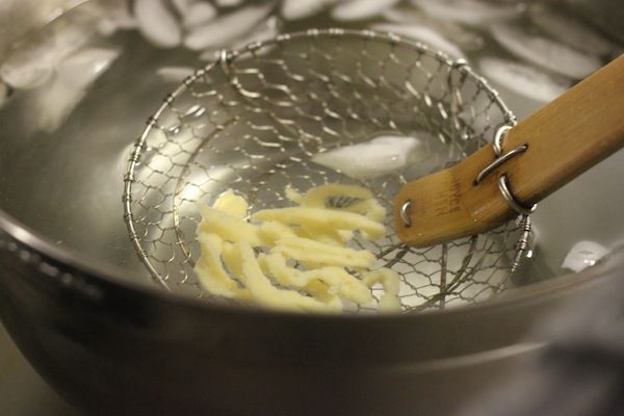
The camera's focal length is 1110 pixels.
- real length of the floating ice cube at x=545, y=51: 49 millimetres
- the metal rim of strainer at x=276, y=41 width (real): 150 millimetres
